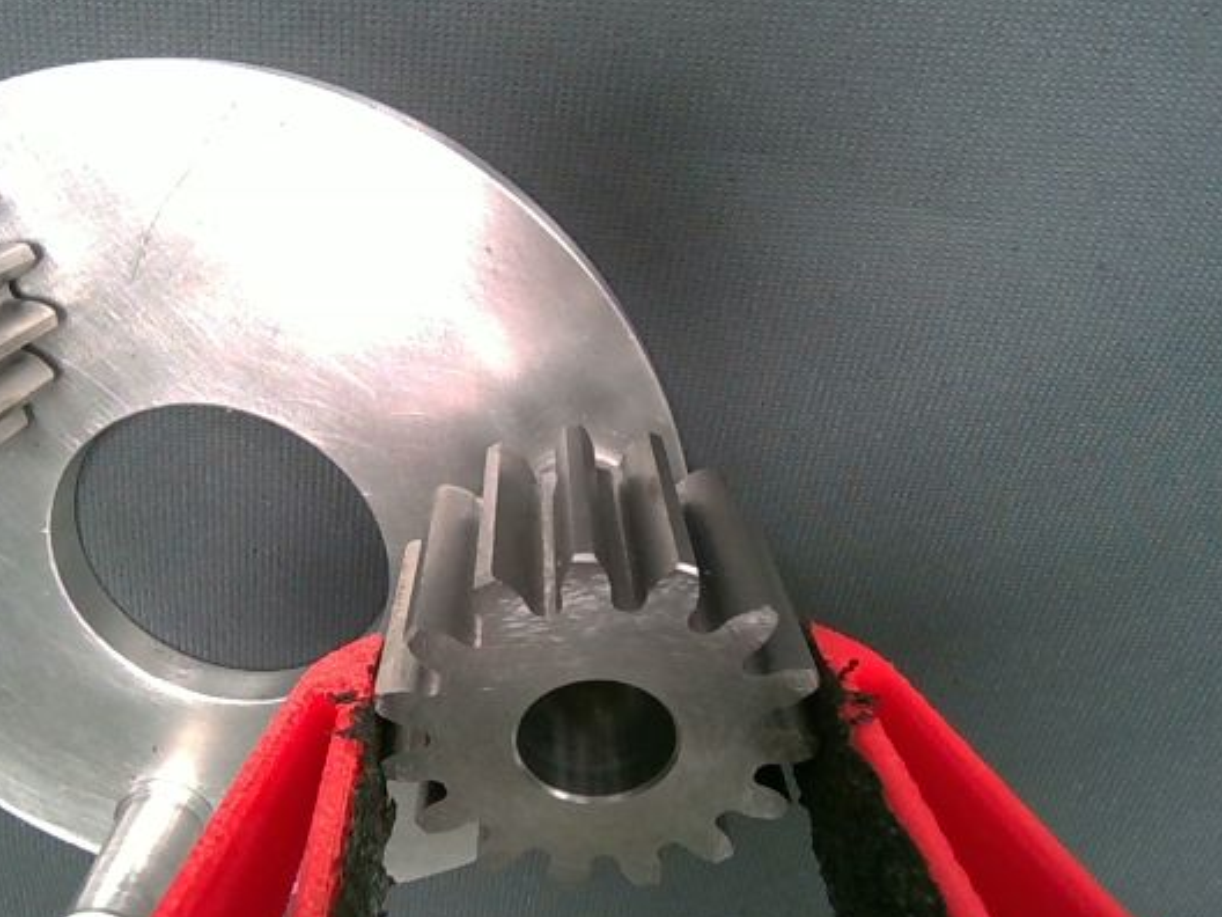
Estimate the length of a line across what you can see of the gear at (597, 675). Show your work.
Real size ~ 4.2 cm
Endpoints: (577, 876), (619, 463)
Size in pixels = sqrt((619 - 577)**2 + (876 - 463)**2) = 415 px
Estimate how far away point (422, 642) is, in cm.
7.7
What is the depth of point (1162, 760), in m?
0.145
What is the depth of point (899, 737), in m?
0.074
